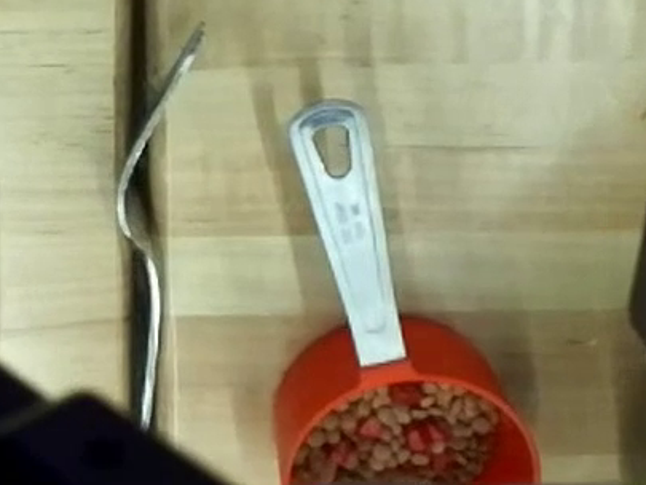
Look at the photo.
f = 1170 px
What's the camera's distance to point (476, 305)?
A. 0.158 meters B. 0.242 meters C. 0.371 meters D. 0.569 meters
C.

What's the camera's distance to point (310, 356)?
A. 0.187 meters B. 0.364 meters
B.

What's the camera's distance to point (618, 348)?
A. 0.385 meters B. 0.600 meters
A.

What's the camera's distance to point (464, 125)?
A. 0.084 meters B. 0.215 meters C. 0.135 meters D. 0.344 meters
D.

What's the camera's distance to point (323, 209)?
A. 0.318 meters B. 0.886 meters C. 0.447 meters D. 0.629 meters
A.

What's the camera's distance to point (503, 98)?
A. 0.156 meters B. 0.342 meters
B.

